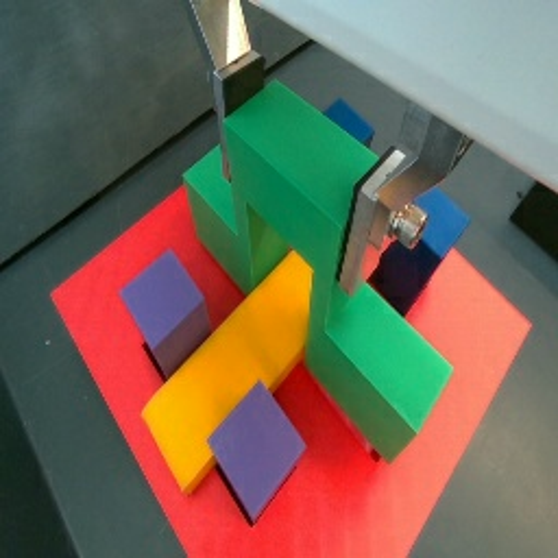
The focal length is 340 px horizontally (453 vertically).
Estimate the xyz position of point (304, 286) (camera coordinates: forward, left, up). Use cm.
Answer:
(20.2, -1.9, -0.2)

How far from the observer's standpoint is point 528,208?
1.031 feet

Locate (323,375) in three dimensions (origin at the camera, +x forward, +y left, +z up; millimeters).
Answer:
(187, -28, -39)

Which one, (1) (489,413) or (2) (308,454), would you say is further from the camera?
(1) (489,413)

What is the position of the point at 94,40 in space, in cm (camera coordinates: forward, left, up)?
(29.7, 15.6, 15.9)

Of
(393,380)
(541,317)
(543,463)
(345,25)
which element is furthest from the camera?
(541,317)

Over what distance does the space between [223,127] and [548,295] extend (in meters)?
0.32

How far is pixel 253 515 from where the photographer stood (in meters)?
0.13

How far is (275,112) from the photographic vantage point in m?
0.14

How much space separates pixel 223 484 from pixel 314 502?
0.05m

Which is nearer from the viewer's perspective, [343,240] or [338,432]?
[343,240]

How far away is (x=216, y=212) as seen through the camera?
195 mm

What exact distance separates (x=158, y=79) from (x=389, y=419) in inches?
12.18

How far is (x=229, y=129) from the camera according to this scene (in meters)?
0.14

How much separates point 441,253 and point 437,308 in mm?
60

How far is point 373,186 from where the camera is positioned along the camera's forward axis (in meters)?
0.10

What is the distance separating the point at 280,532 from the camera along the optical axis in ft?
0.58

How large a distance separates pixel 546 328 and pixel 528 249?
62 mm

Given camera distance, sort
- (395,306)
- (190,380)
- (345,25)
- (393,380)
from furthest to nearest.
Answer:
(395,306), (190,380), (393,380), (345,25)

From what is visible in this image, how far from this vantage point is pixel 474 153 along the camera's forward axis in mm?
366

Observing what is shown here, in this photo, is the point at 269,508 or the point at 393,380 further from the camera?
the point at 269,508

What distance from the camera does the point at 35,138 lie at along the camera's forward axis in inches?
11.21

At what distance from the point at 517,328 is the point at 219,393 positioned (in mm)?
202
